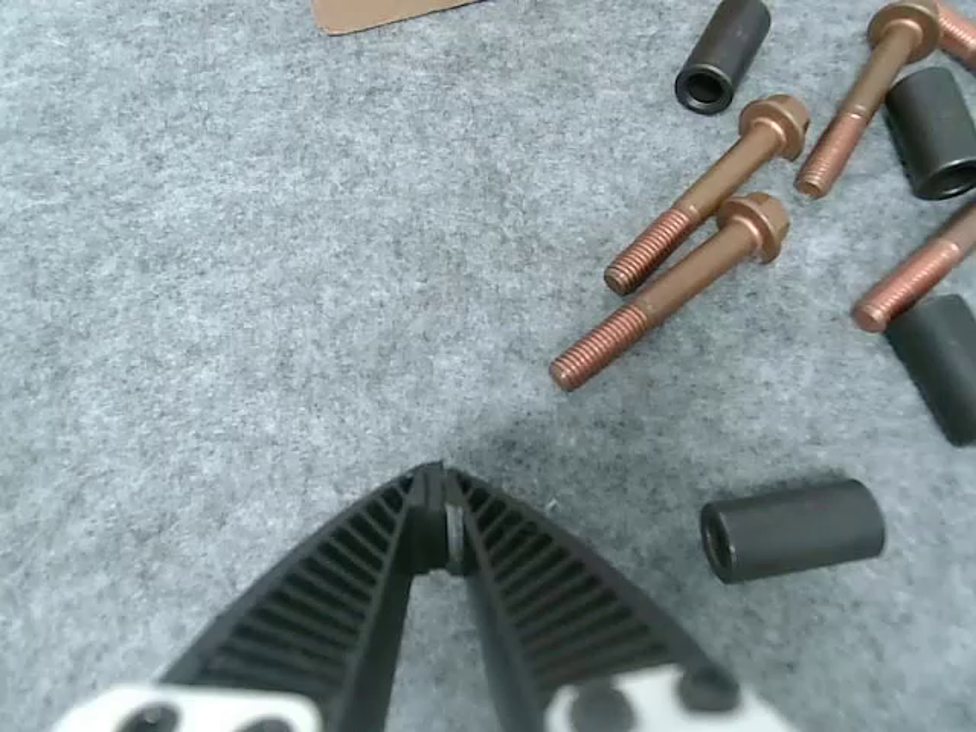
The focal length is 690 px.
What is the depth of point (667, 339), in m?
0.18
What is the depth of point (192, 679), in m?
0.08
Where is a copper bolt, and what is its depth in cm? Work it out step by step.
Location: (754, 221)
Endpoints: (581, 385), (779, 203)
Apparent size = √((779 - 581)² + (385 - 203)²) = 269 px
True size ≈ 7.0 cm
Distance from the camera = focal length · true size / apparent size = 690 · 7.0 / 269 = 18.0 cm
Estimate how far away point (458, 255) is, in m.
0.20
